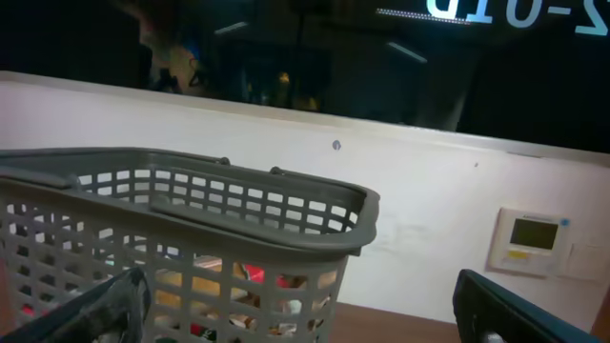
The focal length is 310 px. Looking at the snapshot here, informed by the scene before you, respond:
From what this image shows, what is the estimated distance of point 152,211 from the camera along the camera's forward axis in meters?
0.240

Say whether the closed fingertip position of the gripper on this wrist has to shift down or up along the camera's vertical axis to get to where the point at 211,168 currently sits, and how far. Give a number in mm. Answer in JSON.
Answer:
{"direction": "up", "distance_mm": 39}

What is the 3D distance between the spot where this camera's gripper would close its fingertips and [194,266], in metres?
0.189

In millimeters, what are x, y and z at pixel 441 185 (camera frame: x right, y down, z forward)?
(275, 29, 608)

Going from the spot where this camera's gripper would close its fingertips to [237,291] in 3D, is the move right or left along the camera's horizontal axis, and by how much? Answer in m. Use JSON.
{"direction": "left", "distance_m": 0.055}

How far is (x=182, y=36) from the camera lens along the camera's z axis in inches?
25.22

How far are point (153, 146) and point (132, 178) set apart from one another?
15.1 cm

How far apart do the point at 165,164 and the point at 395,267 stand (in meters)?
0.495

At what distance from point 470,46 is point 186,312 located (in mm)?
636

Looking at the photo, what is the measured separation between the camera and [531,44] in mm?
570

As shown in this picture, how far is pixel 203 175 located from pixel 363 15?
0.430m

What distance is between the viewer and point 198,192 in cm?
56.1

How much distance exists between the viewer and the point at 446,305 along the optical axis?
63.6 cm

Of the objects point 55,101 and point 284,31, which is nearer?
point 284,31

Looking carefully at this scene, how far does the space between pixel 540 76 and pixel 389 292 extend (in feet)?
1.679

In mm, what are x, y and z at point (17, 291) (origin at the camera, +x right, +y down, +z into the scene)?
(-304, 129, 327)

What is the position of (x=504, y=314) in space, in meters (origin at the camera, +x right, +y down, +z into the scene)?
(0.047, 0.034, 0.072)

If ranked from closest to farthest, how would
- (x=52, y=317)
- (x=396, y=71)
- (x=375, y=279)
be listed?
(x=52, y=317) < (x=396, y=71) < (x=375, y=279)

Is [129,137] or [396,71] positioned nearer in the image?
[396,71]

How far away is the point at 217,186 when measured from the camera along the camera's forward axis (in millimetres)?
558

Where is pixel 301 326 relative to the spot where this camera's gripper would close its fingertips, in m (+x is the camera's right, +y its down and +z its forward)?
(0.000, 0.095, 0.162)

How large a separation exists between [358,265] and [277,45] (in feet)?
1.581

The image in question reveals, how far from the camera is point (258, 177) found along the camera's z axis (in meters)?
0.525

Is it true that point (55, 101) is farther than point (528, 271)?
Yes

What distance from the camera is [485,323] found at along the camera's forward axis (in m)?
0.079

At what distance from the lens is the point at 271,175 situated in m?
0.519

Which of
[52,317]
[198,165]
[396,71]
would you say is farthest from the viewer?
[396,71]
